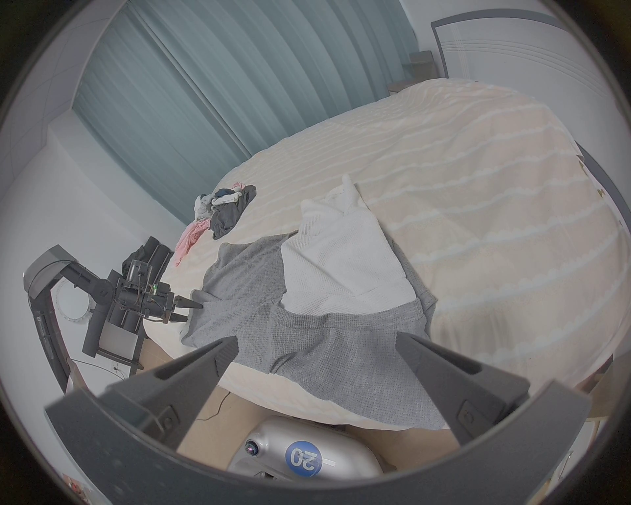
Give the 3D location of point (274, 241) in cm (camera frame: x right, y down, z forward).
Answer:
(-9.6, -2.8, 40.3)

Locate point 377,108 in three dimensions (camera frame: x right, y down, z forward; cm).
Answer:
(34.9, -79.9, 73.9)

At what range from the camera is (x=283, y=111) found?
1.166 m

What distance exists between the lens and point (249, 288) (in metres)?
0.358

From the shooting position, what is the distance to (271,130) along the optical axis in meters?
1.295

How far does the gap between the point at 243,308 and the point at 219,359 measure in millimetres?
270

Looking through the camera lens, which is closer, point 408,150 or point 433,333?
point 433,333

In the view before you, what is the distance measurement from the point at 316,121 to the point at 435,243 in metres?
1.488

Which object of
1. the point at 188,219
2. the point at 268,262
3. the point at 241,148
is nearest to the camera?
the point at 268,262

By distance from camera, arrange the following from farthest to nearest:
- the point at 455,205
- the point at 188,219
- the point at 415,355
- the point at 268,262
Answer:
the point at 188,219
the point at 268,262
the point at 455,205
the point at 415,355

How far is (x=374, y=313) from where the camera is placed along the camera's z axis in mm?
204

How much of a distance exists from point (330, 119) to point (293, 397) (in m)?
1.405

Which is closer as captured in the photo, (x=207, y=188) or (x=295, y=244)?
(x=295, y=244)

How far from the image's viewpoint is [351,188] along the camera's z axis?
34.7 cm

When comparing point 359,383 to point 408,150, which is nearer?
point 359,383

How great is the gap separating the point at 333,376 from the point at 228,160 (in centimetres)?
193.1

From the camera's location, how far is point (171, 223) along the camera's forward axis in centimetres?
196.8

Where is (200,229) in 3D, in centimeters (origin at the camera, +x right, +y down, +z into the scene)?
(-58.9, -12.0, 77.7)

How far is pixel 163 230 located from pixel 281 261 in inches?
100.58

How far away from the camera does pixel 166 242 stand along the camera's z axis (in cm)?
189.7

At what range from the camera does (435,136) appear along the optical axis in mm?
340

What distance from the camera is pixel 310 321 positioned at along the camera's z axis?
232 millimetres

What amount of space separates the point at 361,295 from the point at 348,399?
134 millimetres
